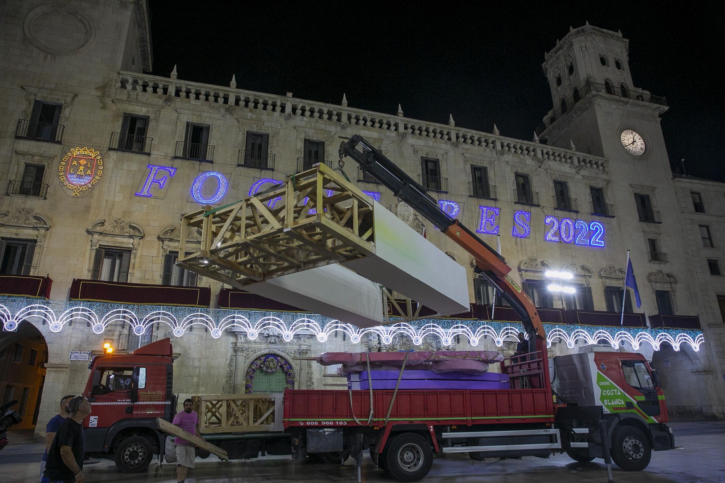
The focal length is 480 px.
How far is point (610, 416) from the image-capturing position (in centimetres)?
1245

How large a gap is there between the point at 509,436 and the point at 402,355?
3.34 meters

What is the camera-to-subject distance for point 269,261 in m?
10.3

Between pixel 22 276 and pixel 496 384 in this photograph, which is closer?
pixel 496 384

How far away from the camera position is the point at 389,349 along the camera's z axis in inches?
918

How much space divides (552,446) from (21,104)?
84.5ft

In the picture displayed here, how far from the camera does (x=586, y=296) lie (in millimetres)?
27781

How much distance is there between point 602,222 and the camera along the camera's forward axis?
29953 mm

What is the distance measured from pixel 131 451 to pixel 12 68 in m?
20.3

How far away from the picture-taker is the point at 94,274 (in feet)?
68.3

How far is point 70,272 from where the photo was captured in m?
20.5

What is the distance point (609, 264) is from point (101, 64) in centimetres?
3035

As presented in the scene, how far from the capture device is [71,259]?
20672mm

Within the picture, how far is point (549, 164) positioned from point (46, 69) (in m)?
28.4

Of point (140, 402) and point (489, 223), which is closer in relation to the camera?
point (140, 402)

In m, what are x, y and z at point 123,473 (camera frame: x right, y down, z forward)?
(-5.98, 5.80, 11.94)

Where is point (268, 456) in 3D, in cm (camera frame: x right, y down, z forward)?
(-309, 706, 1562)

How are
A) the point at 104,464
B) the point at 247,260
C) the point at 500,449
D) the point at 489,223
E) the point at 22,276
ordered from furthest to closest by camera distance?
the point at 489,223
the point at 22,276
the point at 104,464
the point at 500,449
the point at 247,260

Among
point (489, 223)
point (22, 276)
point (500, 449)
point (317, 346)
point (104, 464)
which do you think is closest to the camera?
point (500, 449)

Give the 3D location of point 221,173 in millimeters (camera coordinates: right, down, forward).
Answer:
(-7076, -3388, 23906)

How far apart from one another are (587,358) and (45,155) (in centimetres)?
2351

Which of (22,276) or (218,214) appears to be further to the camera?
(22,276)

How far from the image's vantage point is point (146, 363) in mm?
12680
